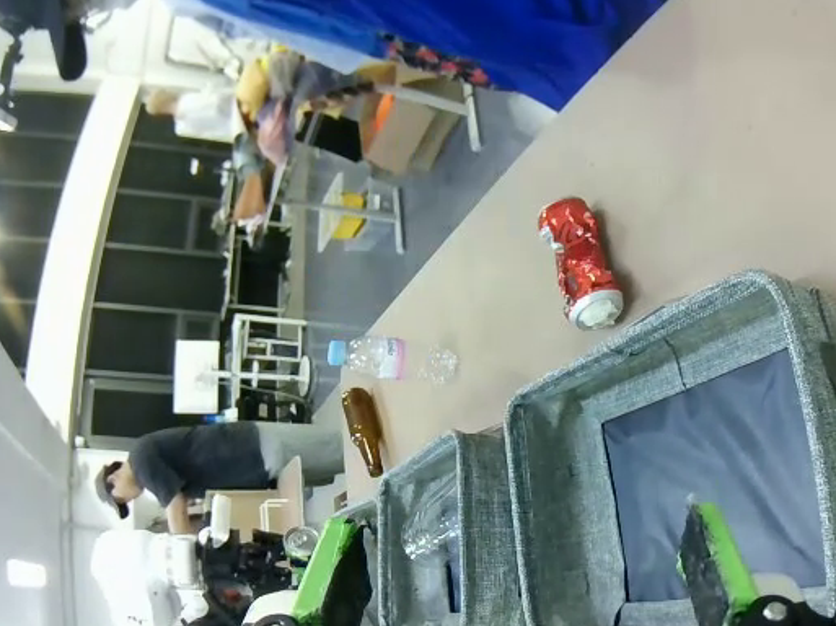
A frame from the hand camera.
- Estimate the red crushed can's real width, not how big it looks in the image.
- 4.8 centimeters
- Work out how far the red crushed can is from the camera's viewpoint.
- 52.2 centimeters
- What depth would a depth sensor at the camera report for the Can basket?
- 28.4 centimeters
